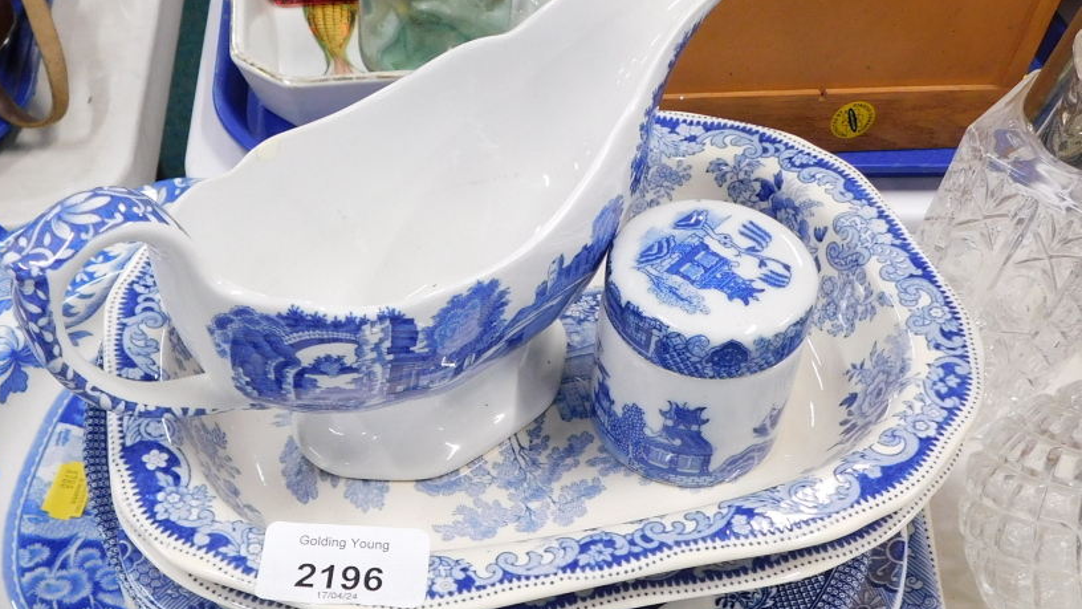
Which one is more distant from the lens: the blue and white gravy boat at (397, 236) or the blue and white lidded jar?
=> The blue and white gravy boat.
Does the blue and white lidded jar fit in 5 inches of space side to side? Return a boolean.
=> True
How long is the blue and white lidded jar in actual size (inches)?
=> ~3.1 inches.
